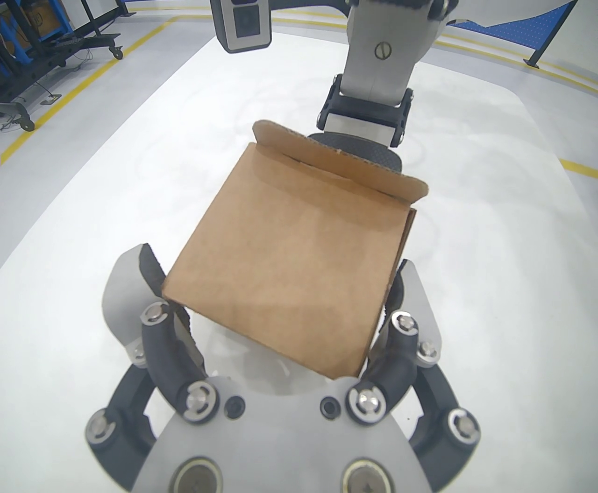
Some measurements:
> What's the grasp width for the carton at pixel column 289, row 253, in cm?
~8.9 cm.
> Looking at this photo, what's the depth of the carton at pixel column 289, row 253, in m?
~0.097 m.
